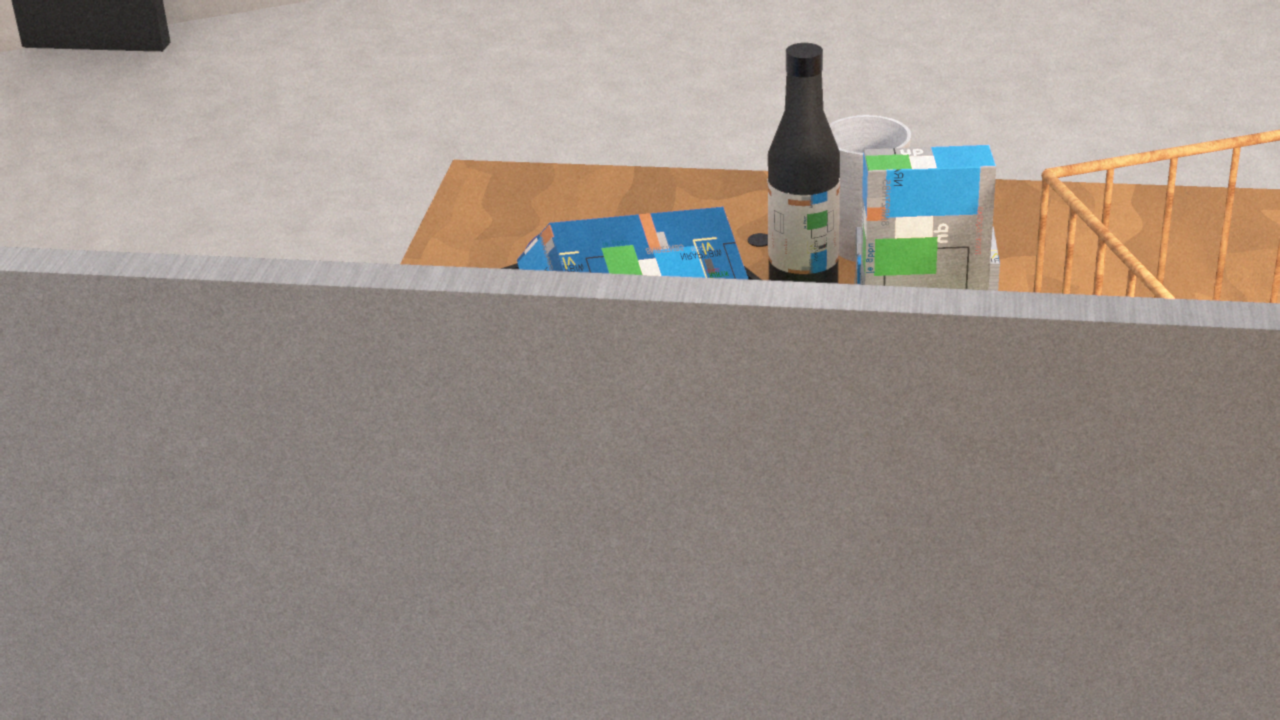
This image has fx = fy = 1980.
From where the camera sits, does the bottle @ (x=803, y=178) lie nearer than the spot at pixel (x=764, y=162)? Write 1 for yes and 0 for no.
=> 1
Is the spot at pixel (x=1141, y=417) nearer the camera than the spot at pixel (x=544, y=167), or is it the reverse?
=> spot at pixel (x=1141, y=417)
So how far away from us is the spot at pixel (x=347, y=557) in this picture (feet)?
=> 3.0
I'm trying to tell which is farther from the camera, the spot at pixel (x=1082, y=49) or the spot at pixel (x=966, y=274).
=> spot at pixel (x=1082, y=49)
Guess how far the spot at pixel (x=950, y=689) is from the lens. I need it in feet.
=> 2.9
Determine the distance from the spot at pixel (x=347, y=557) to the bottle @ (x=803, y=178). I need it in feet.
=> 2.6
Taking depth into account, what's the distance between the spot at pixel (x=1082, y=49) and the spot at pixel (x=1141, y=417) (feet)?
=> 11.9
